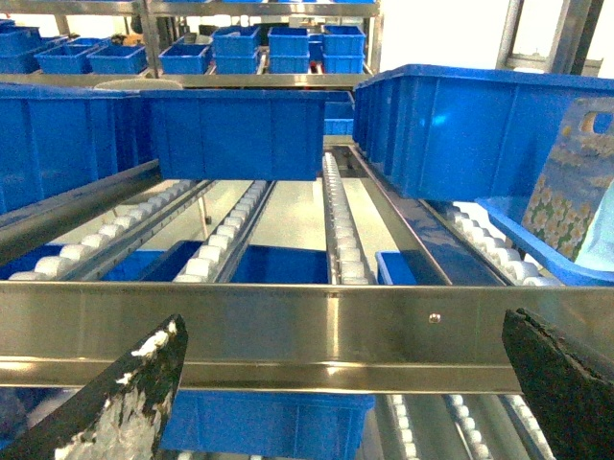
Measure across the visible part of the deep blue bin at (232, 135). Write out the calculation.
Real size ~ 32.5 cm
Edges: (152, 135), (322, 135)
Size in pixels = 322 - 152 = 170 px
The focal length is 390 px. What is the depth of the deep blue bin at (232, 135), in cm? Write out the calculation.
Depth = focal length * real size / size in pixels = 390 * 32.5 / 170 = 74.6 cm
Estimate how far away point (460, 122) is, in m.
0.490
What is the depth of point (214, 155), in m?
0.735
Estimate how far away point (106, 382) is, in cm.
7.1
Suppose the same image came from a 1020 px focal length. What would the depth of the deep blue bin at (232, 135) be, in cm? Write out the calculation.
Depth = focal length * real size / size in pixels = 1020 * 32.5 / 170 = 195.0 cm
